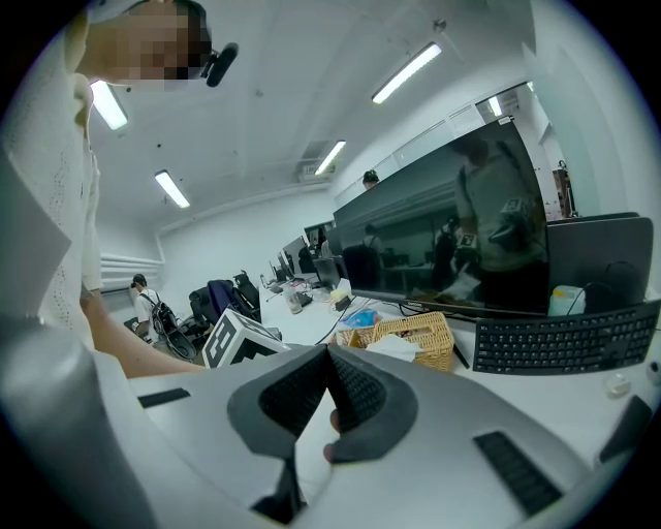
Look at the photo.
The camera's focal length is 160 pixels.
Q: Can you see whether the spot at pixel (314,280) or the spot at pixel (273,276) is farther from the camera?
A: The spot at pixel (273,276).
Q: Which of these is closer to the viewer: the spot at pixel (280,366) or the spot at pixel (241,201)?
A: The spot at pixel (280,366).
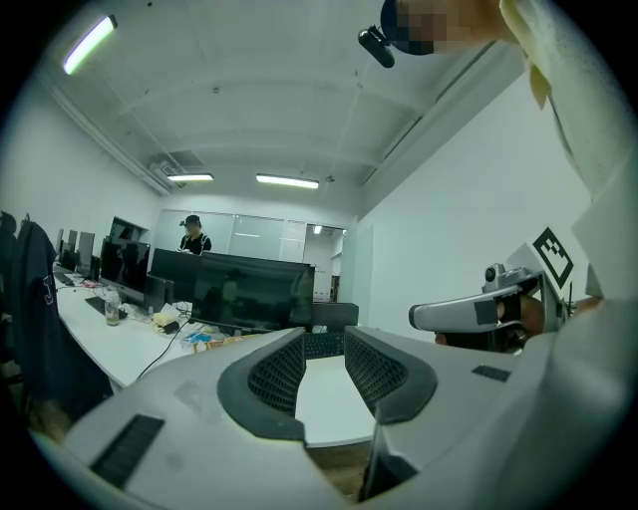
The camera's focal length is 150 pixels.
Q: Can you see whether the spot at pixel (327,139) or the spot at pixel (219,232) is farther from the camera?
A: The spot at pixel (219,232).
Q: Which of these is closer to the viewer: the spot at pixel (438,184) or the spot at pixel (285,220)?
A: The spot at pixel (438,184).
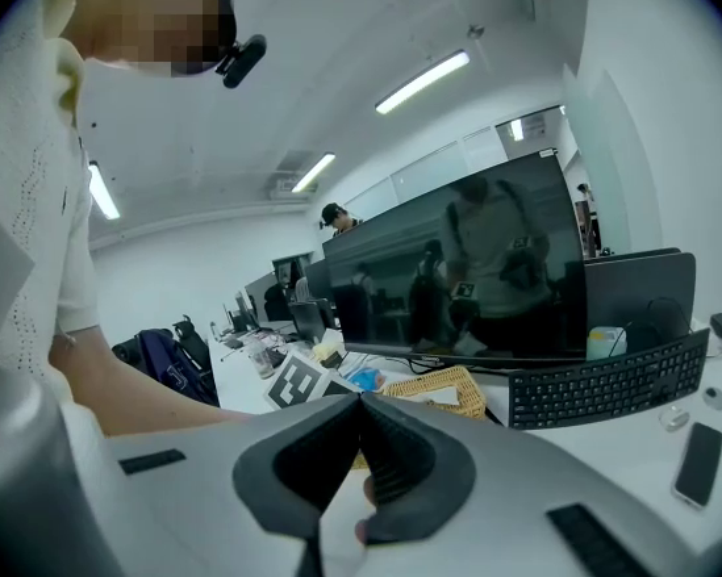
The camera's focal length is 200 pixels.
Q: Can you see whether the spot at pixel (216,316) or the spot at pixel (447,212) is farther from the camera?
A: The spot at pixel (216,316).
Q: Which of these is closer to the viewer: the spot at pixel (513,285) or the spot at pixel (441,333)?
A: The spot at pixel (513,285).
